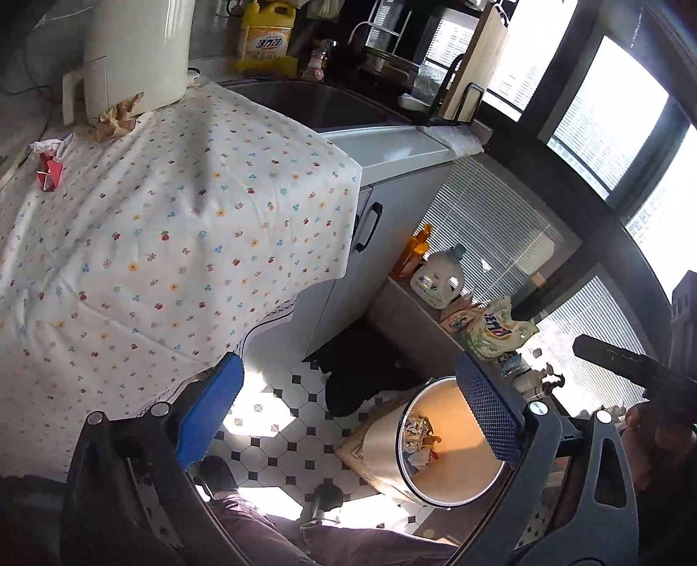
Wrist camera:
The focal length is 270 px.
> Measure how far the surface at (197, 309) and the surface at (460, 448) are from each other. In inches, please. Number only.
23.0
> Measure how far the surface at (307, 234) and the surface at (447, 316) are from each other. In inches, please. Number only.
27.4
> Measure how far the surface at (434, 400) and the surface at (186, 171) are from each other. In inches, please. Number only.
23.2
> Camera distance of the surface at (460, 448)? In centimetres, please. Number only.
47.4
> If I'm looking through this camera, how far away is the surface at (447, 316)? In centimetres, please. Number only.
85.7
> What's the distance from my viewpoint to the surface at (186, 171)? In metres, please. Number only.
0.223
